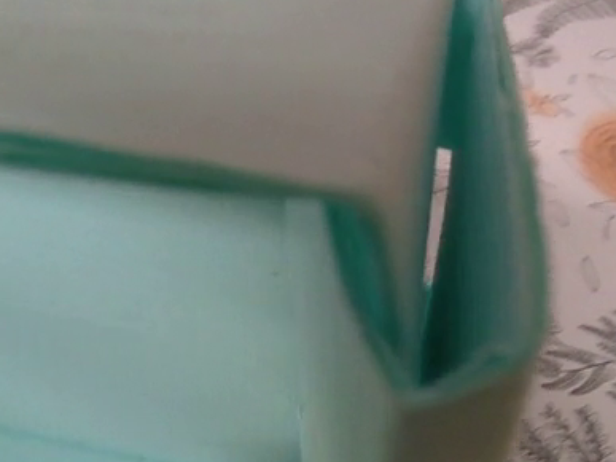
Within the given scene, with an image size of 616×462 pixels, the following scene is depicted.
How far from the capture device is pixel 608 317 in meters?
0.192

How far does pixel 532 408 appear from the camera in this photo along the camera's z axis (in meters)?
0.175

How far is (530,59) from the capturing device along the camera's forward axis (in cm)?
25.4

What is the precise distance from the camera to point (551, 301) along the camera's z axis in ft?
0.640

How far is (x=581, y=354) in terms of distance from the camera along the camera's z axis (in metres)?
0.185

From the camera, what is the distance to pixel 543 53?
0.842ft

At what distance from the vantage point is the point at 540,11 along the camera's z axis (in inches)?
10.67

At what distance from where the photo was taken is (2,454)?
157mm

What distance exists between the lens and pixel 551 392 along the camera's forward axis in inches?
7.01
